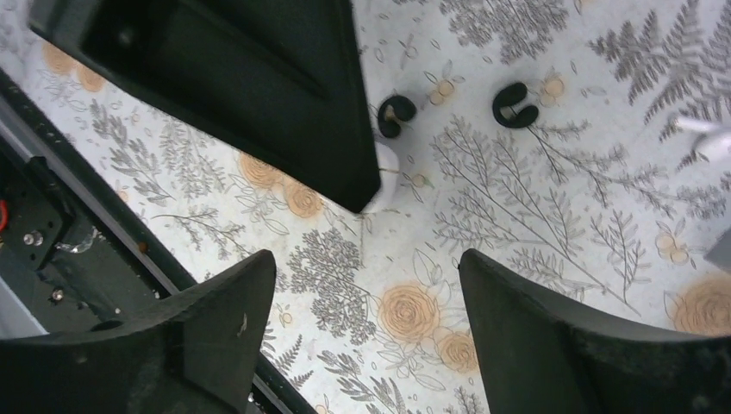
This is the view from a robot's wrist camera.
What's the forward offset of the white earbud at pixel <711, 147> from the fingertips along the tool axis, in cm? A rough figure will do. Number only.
6
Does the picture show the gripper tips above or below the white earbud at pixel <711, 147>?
below
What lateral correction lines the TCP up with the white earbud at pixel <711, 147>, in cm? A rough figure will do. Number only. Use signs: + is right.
+17
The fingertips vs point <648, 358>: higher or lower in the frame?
higher
